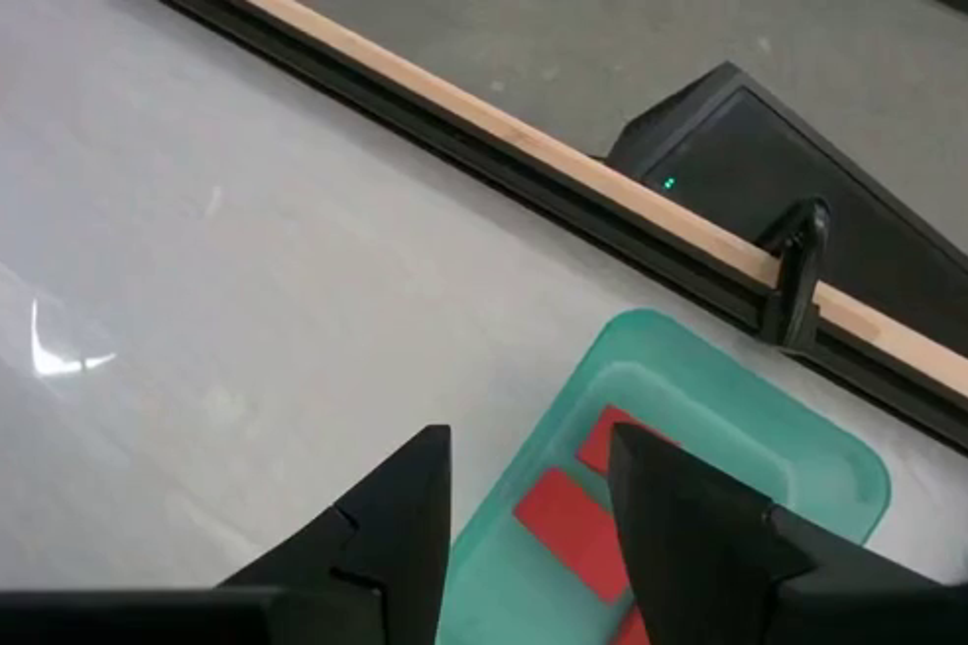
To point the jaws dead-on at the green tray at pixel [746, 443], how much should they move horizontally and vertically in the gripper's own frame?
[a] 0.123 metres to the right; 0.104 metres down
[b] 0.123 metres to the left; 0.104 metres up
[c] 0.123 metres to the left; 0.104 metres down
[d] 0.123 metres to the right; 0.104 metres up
a
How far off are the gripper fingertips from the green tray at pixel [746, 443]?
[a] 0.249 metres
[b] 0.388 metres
a
